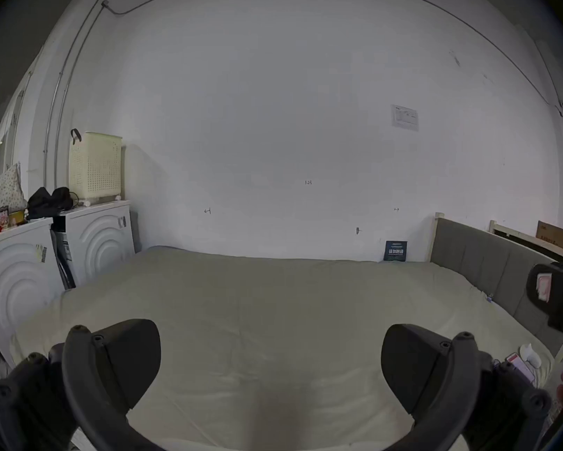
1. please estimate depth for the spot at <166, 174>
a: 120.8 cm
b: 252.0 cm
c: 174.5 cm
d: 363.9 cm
a
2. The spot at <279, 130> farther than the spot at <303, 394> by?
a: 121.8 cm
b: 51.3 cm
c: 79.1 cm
c
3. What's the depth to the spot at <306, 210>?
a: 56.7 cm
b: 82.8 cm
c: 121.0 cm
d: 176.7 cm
c
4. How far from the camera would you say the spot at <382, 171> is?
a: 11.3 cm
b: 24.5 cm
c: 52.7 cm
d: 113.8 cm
d
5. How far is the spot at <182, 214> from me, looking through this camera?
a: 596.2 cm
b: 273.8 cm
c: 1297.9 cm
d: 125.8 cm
d
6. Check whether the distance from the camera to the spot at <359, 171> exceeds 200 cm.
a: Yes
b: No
b
